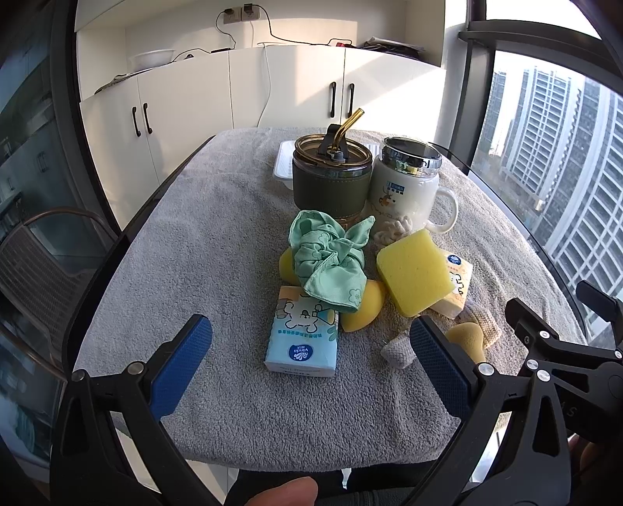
1. What distance separates the straw located at (348, 124) from the camera? [inches] A rough figure will do.
9 in
2. Estimate the camera's range to the yellow sponge block located at (415, 271). [inches] A rough figure will do.
8 in
3. How far is the point located at (467, 336) from where the picture was taken? [inches] A rough figure will do.
6 in
4. Okay, the grey towel located at (218, 252) versus the white lidded mug located at (409, 183): which one's closer to the camera?
The white lidded mug
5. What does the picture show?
A two-jawed gripper with blue pads is in front of a grey-covered table holding cups, a green cloth, a yellow sponge and small packs.
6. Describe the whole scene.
A table covered with a grey towel-like cloth holds a dark green cup with a gold straw, a white lidded mug, a crumpled green cloth, a yellow sponge and small printed packs. Black gripper jaws with blue pads reach in from the bottom of the view. White cabinets stand behind the table, and tall buildings are visible through the window on the right.
